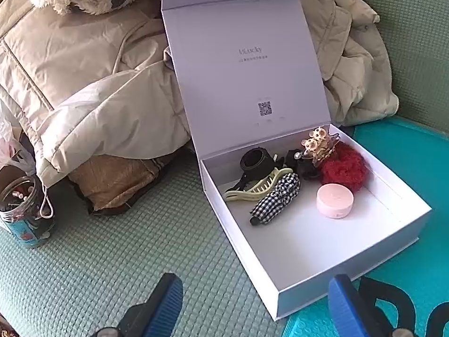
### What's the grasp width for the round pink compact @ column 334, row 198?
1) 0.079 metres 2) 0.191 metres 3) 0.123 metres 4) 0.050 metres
4

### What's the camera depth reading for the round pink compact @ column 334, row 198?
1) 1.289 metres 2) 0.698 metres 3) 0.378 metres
3

